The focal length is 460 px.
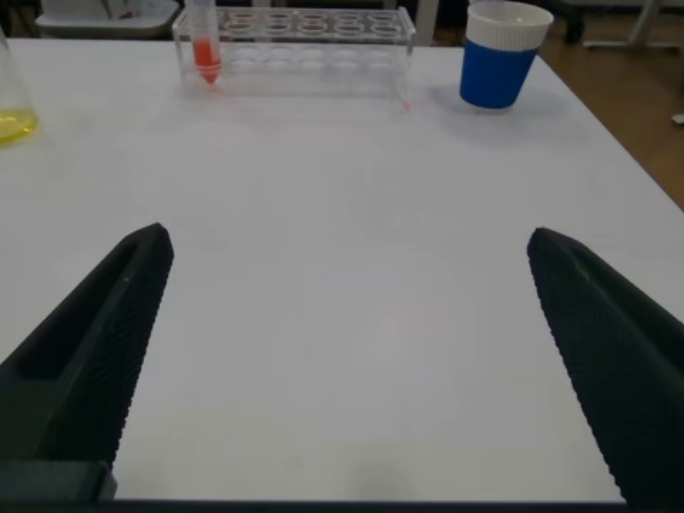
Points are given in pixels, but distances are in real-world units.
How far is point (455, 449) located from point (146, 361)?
0.18m

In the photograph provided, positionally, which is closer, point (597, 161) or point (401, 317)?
point (401, 317)

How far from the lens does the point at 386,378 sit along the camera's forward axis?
26.3 cm

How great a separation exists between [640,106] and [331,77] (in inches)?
89.91

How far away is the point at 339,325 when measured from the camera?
28.7cm

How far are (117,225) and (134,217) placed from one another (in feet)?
0.05

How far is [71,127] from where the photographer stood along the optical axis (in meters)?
0.44

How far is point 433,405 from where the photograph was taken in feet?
0.83

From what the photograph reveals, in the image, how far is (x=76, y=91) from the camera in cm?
50.0

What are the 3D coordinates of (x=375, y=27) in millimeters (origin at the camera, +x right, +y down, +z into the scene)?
(34, -238, 486)

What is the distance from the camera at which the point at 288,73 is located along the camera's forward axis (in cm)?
49.9

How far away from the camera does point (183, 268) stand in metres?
0.31

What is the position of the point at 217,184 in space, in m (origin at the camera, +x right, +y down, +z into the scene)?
(-0.106, -0.061, 0.387)

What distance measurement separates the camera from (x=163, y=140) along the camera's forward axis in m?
0.43

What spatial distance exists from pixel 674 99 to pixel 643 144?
23.14 inches

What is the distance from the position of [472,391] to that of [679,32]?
381.3 cm

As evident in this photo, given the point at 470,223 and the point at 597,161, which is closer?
the point at 470,223

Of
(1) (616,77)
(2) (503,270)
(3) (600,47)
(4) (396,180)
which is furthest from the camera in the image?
(3) (600,47)

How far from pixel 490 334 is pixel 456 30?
309.4 cm

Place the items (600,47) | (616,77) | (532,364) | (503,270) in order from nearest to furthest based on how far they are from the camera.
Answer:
(532,364), (503,270), (616,77), (600,47)

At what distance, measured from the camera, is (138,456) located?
221 mm

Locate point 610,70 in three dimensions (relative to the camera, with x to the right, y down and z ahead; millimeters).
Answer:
(1433, -994, 2546)

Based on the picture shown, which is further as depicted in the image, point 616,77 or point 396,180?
point 616,77
